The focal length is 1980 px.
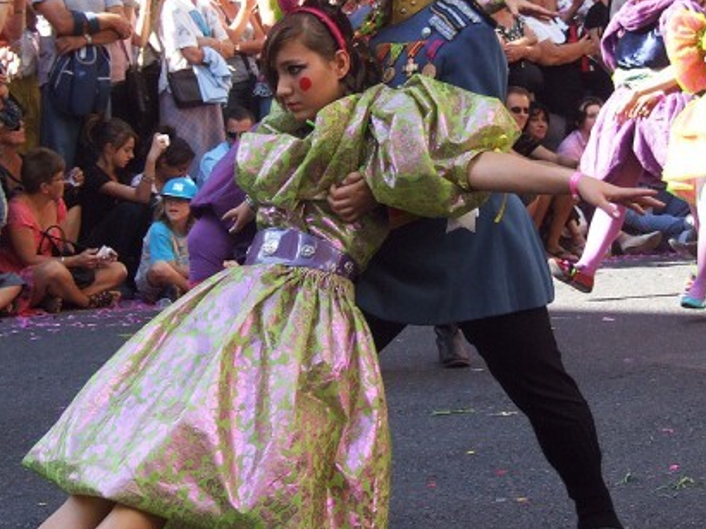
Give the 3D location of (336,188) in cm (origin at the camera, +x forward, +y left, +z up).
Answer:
(472, 4, 18)

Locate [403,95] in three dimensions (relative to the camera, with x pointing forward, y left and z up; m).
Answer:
(4.69, -0.12, 0.40)

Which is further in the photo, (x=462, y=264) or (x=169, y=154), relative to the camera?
(x=169, y=154)

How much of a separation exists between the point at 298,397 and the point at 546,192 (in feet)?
2.39

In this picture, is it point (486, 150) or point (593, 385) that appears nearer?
point (486, 150)

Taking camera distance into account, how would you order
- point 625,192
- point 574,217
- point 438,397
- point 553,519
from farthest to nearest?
point 574,217 > point 438,397 > point 553,519 > point 625,192

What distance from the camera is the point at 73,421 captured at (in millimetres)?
4375

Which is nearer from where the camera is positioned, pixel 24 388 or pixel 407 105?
pixel 407 105

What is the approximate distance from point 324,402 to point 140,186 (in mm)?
7182

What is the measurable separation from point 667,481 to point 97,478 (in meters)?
2.56

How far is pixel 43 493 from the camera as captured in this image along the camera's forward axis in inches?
239

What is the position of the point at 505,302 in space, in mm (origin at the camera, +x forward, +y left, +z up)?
(4946, -380, -95)

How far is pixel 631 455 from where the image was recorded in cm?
666

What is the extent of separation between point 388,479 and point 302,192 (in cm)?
71

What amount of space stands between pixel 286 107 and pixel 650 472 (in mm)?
2172

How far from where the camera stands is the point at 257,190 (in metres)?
4.74

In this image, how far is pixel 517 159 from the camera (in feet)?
15.0

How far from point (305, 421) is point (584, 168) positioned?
709cm

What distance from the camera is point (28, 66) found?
37.0ft

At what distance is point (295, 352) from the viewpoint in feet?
14.5

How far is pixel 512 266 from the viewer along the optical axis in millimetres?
4982

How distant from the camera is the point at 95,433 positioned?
4310 millimetres

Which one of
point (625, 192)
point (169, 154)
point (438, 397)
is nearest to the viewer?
point (625, 192)
